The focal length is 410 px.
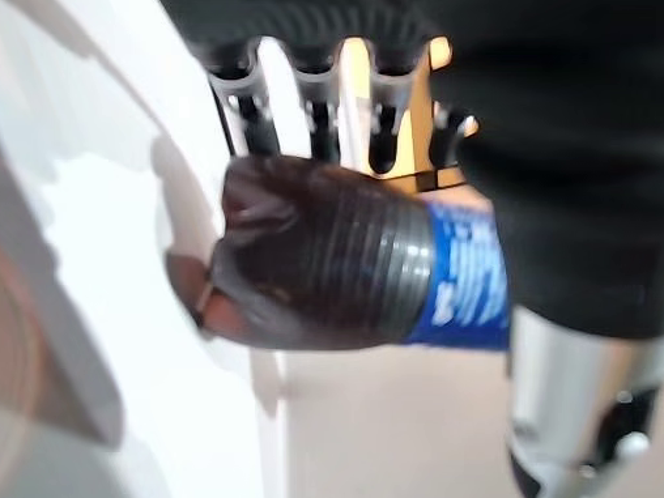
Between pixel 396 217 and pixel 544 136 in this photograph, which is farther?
pixel 396 217

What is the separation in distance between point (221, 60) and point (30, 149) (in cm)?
4.9

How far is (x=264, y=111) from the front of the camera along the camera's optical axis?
139 millimetres

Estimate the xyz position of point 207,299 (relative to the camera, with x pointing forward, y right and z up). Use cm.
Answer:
(12.6, -3.7, -1.6)

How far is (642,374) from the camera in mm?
59

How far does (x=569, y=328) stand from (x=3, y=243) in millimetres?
89

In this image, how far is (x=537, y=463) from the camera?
0.076m

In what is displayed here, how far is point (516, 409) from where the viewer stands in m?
0.075

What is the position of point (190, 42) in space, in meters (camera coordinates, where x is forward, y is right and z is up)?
(0.091, -0.028, 0.042)

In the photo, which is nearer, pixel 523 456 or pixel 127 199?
pixel 523 456

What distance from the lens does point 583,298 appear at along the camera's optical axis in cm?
5.7

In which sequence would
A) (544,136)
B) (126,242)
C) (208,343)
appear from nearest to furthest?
(544,136), (126,242), (208,343)

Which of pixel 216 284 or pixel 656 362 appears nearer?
pixel 656 362

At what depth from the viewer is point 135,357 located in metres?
0.099

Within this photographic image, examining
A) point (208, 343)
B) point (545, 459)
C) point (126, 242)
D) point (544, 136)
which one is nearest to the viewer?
point (544, 136)

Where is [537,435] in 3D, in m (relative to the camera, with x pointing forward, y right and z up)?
(0.073, 0.040, -0.036)

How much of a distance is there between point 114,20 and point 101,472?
109mm

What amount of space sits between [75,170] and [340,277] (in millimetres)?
64

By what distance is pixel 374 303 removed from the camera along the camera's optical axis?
0.116 meters

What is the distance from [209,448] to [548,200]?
0.407ft

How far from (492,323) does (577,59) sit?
0.092 metres

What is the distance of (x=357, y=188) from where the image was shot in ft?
0.393

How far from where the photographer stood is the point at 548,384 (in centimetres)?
6.7
